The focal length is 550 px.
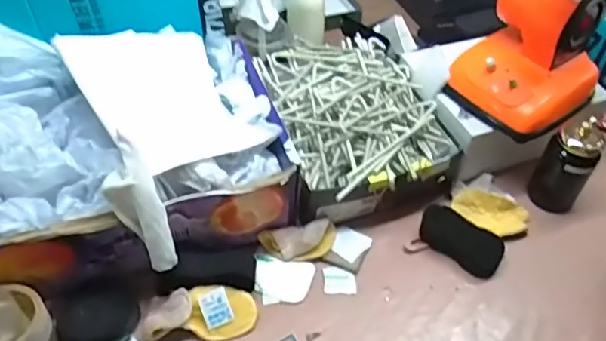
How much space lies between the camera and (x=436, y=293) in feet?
2.49

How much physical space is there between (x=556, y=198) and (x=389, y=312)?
1.129 ft

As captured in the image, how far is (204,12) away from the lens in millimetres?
841

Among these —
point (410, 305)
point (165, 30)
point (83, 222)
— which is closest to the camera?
point (83, 222)

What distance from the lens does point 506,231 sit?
83.4 cm

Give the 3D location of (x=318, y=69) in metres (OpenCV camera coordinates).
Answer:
(0.026, -0.168, 0.925)

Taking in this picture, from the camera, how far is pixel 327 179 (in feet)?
2.62

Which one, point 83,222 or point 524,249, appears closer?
point 83,222

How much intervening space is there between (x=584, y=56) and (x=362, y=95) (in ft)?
1.14

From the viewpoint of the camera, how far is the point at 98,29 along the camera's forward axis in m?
0.79

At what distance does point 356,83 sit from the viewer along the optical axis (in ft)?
2.90

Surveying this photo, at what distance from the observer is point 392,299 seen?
75.4 cm

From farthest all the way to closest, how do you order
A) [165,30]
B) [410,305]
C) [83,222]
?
[165,30] > [410,305] > [83,222]

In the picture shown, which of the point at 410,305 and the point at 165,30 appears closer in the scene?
the point at 410,305

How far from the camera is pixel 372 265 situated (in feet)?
2.57

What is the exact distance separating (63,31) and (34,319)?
39.0 cm

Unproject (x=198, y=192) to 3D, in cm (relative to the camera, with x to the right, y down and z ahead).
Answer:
(-12.6, 2.7, 68.4)

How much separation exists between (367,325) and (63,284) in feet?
1.28

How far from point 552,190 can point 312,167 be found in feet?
1.27

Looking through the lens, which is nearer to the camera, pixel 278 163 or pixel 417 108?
pixel 278 163

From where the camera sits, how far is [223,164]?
743 mm

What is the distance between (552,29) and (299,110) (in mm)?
384

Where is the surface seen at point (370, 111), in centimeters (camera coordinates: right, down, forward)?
(10.4, -9.2, 85.4)
